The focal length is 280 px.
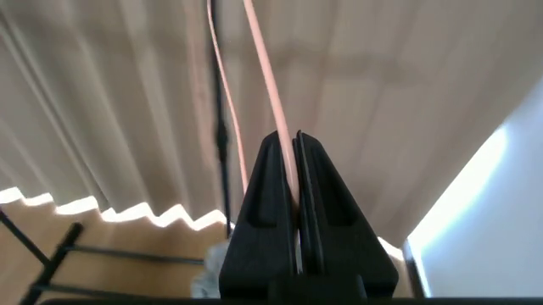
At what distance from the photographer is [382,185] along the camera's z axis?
1.066m

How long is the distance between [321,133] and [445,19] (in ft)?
1.432

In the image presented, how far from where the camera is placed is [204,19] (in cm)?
64.7

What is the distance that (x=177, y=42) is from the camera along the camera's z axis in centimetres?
69.7

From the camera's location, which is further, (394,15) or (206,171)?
(206,171)

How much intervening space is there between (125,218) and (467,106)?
53.36 inches

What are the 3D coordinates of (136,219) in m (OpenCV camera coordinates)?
(-0.598, 0.289, 1.211)

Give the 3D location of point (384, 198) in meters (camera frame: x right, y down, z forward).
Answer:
(0.467, 0.183, 1.120)

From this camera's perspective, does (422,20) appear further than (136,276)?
No

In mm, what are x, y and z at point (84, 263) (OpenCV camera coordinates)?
(-738, 435, 1070)

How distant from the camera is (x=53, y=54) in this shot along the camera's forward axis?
69.2cm

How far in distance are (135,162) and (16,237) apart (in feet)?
2.137

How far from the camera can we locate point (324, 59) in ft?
2.379

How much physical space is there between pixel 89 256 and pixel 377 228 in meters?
1.203

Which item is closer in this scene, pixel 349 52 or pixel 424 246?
pixel 349 52

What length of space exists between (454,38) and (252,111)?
1.841 ft

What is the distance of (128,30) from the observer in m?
0.671

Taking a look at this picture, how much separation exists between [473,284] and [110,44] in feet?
3.884

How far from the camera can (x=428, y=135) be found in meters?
0.895

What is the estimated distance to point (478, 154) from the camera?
0.772 metres

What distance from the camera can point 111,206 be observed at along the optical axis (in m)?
1.187
